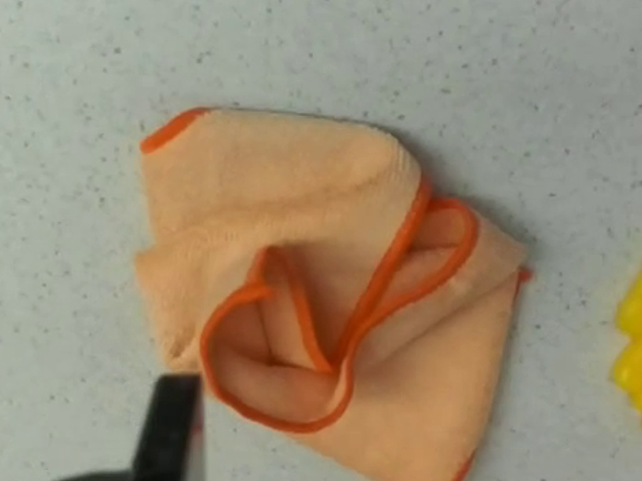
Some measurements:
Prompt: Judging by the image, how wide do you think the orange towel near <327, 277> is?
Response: About 16.4 cm across.

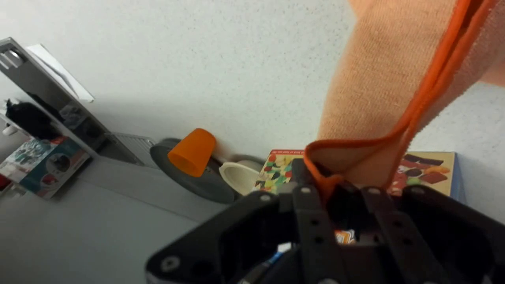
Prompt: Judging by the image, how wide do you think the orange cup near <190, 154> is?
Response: About 6.6 cm across.

